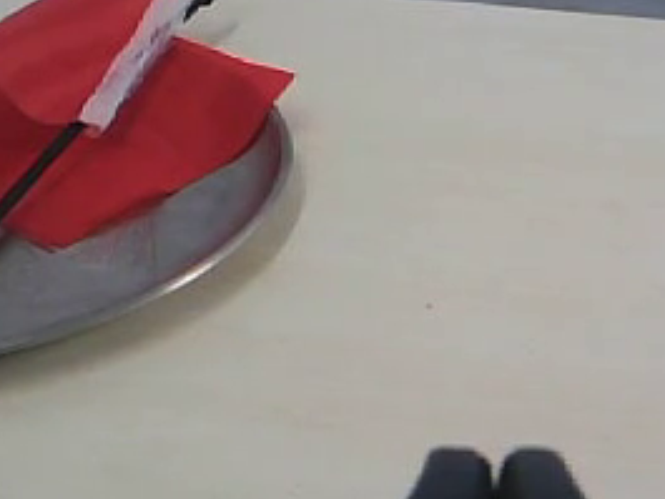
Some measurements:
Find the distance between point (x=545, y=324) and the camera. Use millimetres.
436 millimetres
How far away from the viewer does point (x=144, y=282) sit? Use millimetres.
456 millimetres
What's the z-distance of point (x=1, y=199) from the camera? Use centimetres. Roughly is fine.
50 centimetres
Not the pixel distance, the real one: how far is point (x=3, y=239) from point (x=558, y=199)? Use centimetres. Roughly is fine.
22 centimetres
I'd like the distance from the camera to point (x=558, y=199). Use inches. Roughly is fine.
20 inches
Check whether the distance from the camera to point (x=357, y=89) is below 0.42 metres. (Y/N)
N
